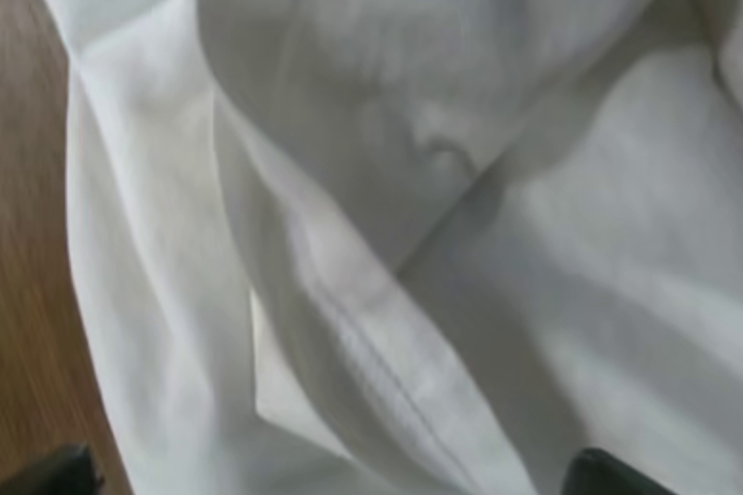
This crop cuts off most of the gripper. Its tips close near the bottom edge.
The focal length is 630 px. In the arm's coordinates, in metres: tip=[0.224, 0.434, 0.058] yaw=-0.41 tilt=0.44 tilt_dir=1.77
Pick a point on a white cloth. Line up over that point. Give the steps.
White cloth: at (457, 254)
Spot straight below the gripper: (377, 401)
Error right in the image ≈ 0.014 m
Error up in the image ≈ 0.030 m
Image right, in the arm's axes = (cos(yaw), sin(yaw)) = (cos(-0.41), sin(-0.41)) = (0.917, -0.399)
Image up, in the arm's axes = (-sin(yaw), cos(yaw)) = (0.399, 0.917)
Move = error right * image right + error up * image up = 0.014 * (0.917, -0.399) + 0.030 * (0.399, 0.917) = (0.025, 0.022) m
Goal = tip + move = (0.224, 0.434) + (0.025, 0.022) = (0.249, 0.456) m
Length of the move = sqrt(0.025^2 + 0.022^2) = 0.033 m
Lined up before the move (within 0.02 m)? 0.033 >= 0.02, so no
